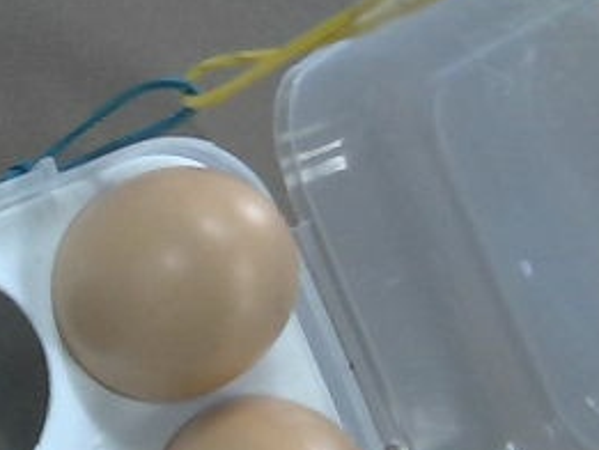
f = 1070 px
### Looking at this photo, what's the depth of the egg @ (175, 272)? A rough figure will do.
19 cm

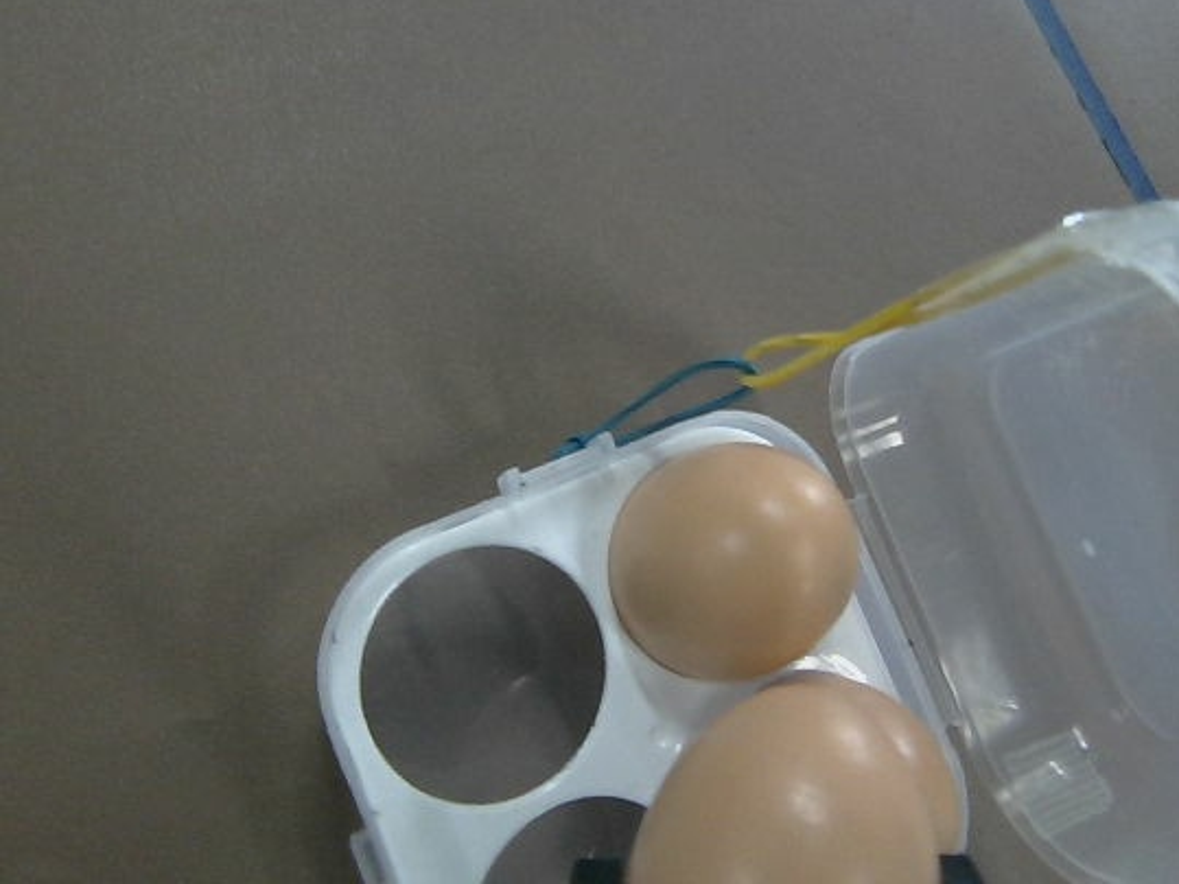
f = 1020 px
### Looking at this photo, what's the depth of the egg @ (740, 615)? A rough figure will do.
18 cm

